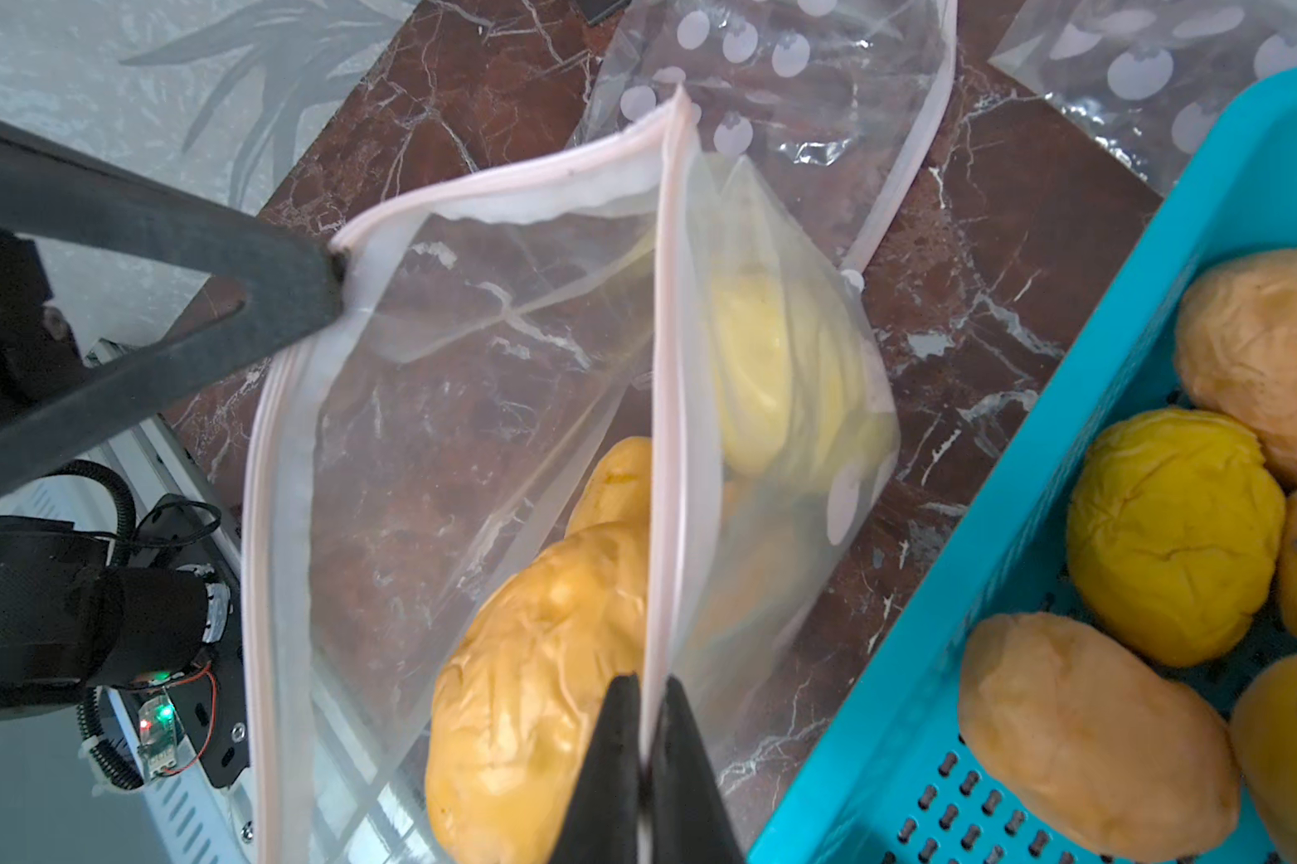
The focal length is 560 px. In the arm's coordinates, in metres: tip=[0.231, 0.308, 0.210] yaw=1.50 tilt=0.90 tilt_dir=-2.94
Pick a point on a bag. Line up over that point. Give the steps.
Bag: pixel (794, 12)
Where the gripper would land: (777, 653)
Gap right in the picture ≈ 0.045 m
Gap up in the picture ≈ 0.364 m
Picture right, in the arm's axes = (cos(yaw), sin(yaw)) = (cos(1.50), sin(1.50)) = (0.071, 0.997)
Picture up, in the arm's axes = (-sin(yaw), cos(yaw)) = (-0.997, 0.071)
Move = gap right * picture right + gap up * picture up = 0.045 * (0.071, 0.997) + 0.364 * (-0.997, 0.071) = (-0.360, 0.071) m
New position = tip + move = (0.231, 0.308) + (-0.360, 0.071) = (-0.129, 0.379) m
Distance to move = sqrt((-0.360)^2 + 0.071^2) = 0.367 m
Lined up to begin with (within 0.02 m)? 0.367 >= 0.02, so no
